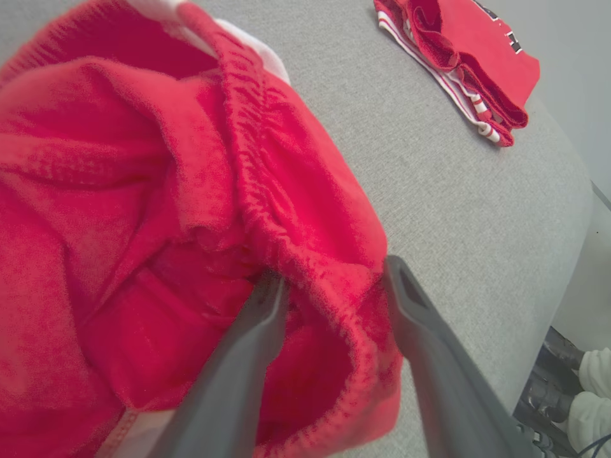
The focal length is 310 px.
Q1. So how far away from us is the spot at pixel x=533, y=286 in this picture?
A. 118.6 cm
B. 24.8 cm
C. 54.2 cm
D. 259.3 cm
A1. B

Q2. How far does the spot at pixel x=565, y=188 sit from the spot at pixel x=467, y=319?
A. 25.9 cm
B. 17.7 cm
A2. A

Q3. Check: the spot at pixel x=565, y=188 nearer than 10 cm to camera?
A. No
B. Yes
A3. A

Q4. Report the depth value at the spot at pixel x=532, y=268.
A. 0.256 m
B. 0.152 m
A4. A

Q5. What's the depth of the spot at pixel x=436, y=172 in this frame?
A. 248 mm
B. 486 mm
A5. A

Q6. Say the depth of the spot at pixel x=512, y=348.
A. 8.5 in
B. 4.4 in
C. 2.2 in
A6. A

